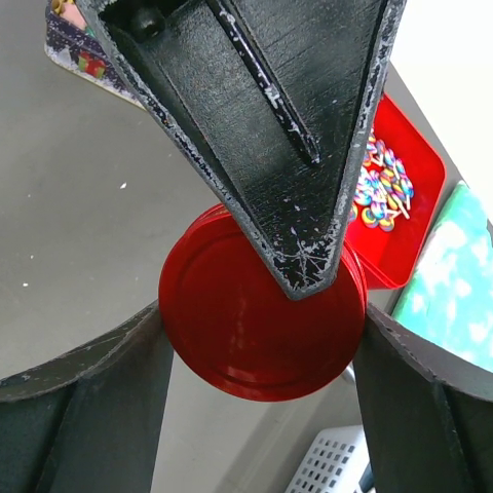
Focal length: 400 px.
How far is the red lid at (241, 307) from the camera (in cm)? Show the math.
Real span: about 6.1 cm
Edge pixels: (159, 286), (360, 339)
Apparent span = sqrt((360 - 159)^2 + (339 - 286)^2) = 208 px
Depth = focal length * real span / apparent span = 400 * 6.1 / 208 = 11.7 cm
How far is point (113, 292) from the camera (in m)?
0.320
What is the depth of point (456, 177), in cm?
59.6
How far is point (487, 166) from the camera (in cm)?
58.0
